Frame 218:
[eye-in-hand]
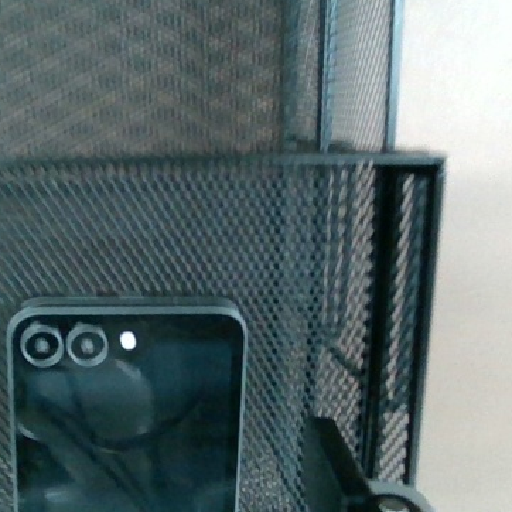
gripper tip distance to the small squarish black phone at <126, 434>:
13 millimeters
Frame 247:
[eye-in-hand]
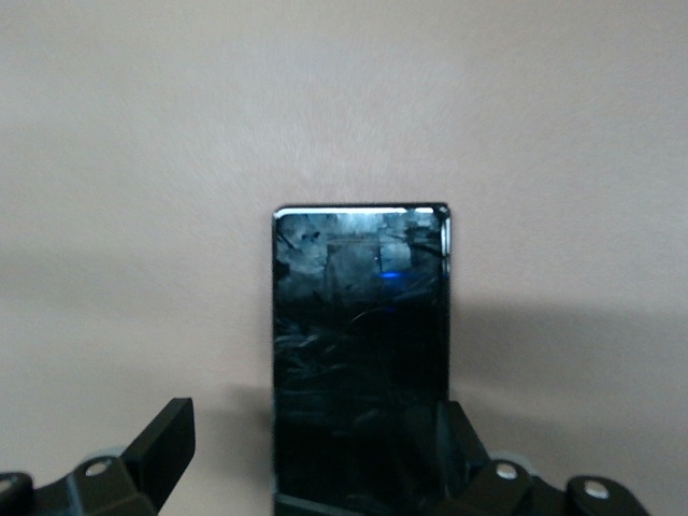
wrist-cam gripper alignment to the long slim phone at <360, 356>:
17 millimeters to the right, 20 millimeters up
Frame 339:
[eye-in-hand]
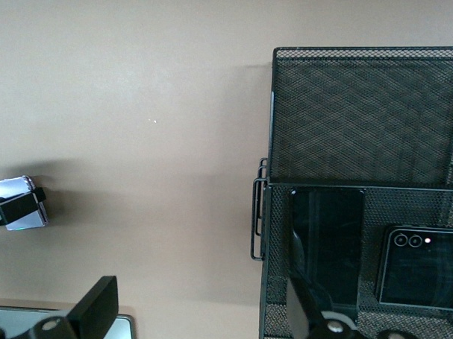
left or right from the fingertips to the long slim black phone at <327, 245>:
right
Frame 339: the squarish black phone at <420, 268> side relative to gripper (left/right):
right
